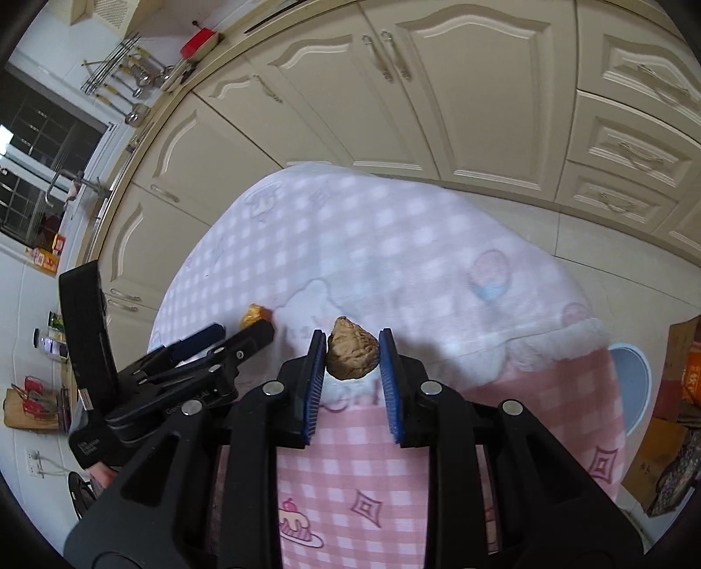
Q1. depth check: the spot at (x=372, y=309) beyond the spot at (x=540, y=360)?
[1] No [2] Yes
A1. [2]

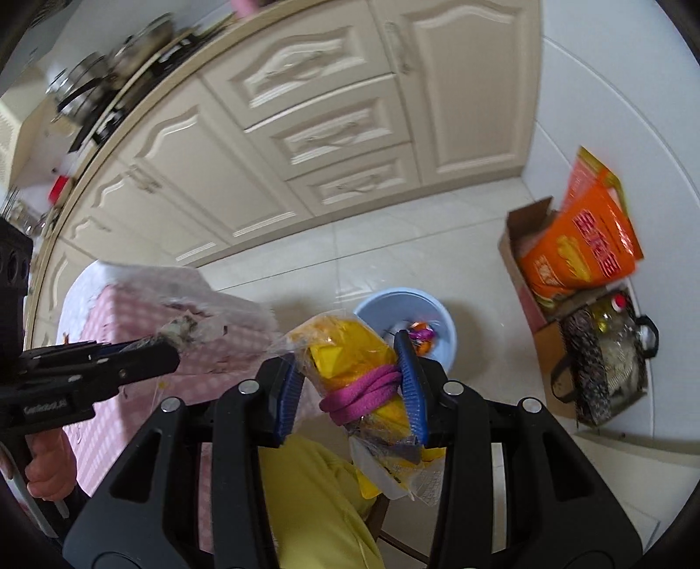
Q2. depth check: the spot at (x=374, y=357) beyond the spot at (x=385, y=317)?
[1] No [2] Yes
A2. [1]

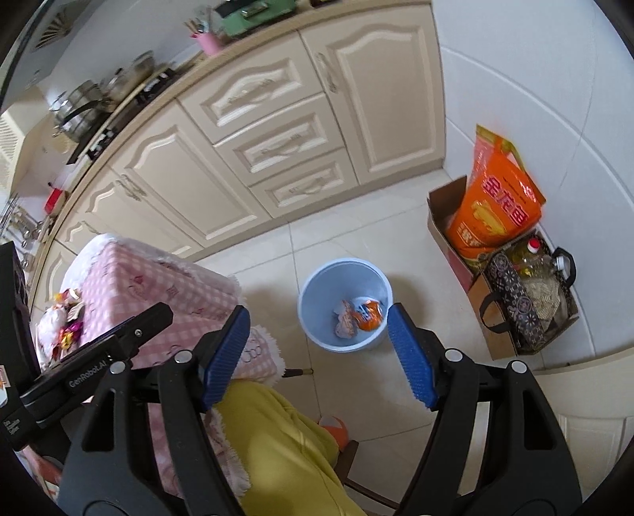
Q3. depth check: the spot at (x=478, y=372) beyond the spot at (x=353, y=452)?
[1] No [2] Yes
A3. [1]

